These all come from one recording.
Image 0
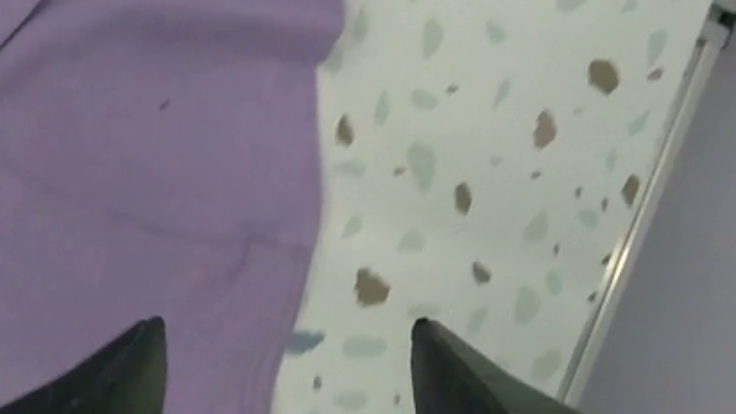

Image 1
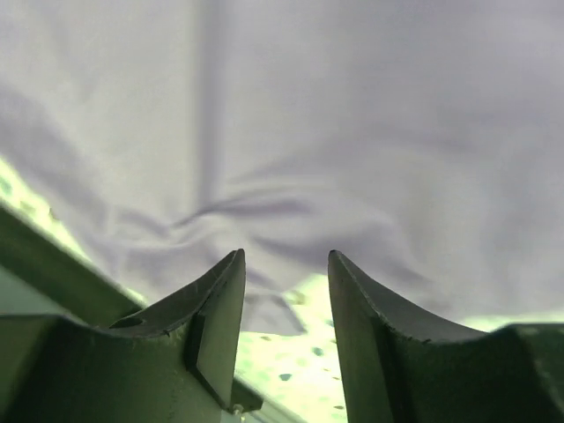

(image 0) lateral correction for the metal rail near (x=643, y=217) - 18.9 cm to the right.
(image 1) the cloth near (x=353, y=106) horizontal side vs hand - Right.
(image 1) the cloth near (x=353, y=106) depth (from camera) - 18.6 cm.
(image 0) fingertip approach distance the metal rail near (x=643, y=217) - 17.0 cm.
